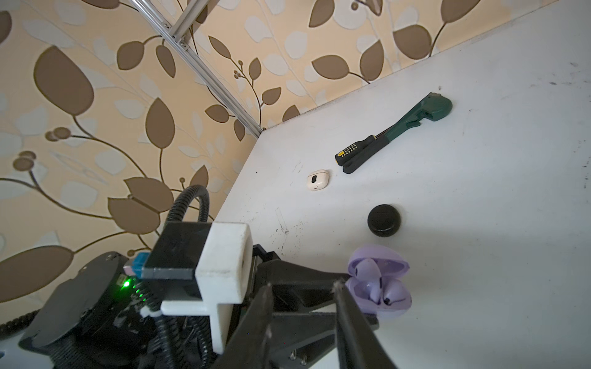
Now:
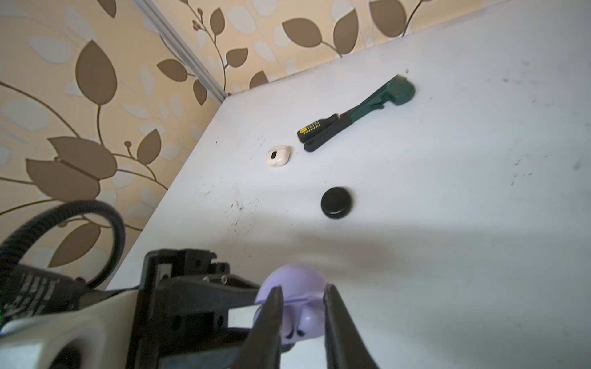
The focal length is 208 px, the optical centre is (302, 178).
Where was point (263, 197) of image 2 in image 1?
[307, 220]
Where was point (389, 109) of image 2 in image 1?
[426, 126]
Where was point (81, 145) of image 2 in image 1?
[147, 183]
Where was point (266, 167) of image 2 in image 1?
[306, 191]
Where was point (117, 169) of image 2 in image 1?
hidden
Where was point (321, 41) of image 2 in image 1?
[349, 72]
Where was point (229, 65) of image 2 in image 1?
[264, 103]
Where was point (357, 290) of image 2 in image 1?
[419, 309]
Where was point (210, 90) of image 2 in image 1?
[248, 127]
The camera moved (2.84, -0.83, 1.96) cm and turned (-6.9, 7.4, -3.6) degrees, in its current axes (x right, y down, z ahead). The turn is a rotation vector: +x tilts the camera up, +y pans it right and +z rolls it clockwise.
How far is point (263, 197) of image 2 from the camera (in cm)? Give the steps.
Same point in image 1: (307, 220)
Lens distortion: small
With the camera's turn undone = (307, 220) rotated by (6.9, -7.4, 3.6) degrees = (278, 194)
Shift in x = 278 - 263 = 15 px
Pixels from centre = 278 - 302 = -24 px
Depth = (focal length * move right - pixels from centre * move ahead) / shift = (208 * 2.84 - (-24) * 1.96) / 15 = (590.72 - (-47.04)) / 15 = 637.76 / 15 = 42.5 cm
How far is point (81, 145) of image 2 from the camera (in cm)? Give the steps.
Same point in image 1: (147, 183)
Lens distortion: small
With the camera's turn undone = (147, 183) rotated by (6.9, -7.4, 3.6) degrees = (100, 145)
Shift in x = 100 - 81 = 19 px
Pixels from centre = 100 - 302 = -202 px
Depth = (focal length * move right - pixels from centre * move ahead) / shift = (208 * 2.84 - (-202) * 1.96) / 19 = (590.72 - (-395.92)) / 19 = 986.64 / 19 = 51.9 cm
